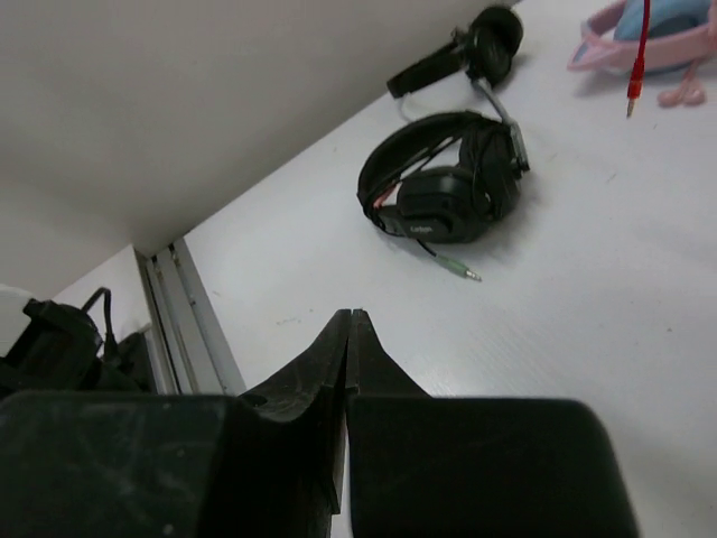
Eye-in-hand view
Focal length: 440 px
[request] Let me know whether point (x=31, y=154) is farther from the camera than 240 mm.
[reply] yes
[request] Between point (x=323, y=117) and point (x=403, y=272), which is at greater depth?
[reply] point (x=323, y=117)
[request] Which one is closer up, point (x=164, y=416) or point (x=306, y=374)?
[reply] point (x=164, y=416)
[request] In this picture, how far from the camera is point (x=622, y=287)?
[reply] approx. 328 mm
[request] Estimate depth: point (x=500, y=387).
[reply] approx. 315 mm
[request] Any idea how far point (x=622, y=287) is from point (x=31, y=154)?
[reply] approx. 650 mm
